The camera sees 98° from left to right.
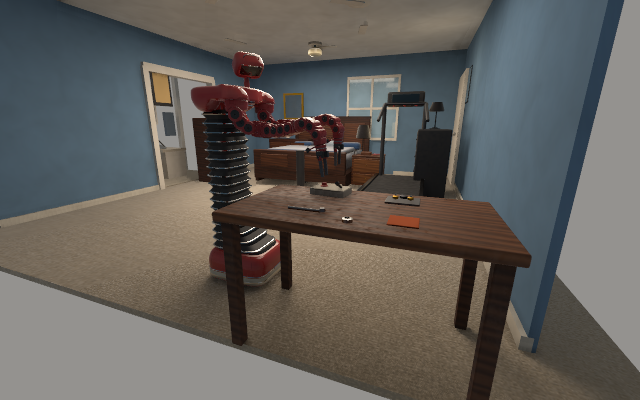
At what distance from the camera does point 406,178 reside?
4774 mm

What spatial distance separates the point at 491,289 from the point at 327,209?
2.450 ft

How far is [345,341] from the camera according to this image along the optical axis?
5.191 feet

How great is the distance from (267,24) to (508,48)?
135.57 inches

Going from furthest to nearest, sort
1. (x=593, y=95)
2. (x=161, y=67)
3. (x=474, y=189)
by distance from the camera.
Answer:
1. (x=161, y=67)
2. (x=474, y=189)
3. (x=593, y=95)

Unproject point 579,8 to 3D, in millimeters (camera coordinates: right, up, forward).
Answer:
(1213, 895, 1303)

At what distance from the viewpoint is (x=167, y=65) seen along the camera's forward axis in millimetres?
5126

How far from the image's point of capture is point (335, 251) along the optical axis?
270.2cm

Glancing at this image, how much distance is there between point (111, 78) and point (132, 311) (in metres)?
4.022

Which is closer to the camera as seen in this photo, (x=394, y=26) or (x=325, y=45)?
(x=394, y=26)

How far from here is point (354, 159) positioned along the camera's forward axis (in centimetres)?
516.2

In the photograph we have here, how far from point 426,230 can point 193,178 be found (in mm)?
6016

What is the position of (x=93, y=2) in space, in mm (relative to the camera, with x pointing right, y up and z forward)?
(-2938, 2562, 3618)

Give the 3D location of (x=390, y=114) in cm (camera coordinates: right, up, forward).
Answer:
(165.9, 201.1, 656.2)

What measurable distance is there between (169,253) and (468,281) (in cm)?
250.6

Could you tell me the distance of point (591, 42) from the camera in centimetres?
117.3

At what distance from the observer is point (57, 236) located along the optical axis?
9.933 feet

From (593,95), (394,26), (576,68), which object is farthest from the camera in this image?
(394,26)

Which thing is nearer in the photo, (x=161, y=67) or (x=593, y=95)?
(x=593, y=95)

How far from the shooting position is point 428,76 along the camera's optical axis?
610.8cm

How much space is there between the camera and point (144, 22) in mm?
4326

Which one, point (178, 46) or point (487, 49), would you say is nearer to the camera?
point (487, 49)

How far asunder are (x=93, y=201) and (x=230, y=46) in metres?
3.802
